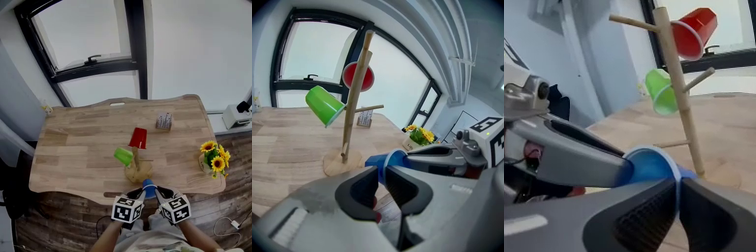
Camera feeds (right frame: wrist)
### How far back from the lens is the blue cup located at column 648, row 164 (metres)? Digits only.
0.14

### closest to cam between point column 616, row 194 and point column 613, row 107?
point column 616, row 194

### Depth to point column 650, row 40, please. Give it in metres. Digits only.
1.16

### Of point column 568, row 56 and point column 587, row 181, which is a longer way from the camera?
point column 568, row 56

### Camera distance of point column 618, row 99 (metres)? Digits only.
1.60

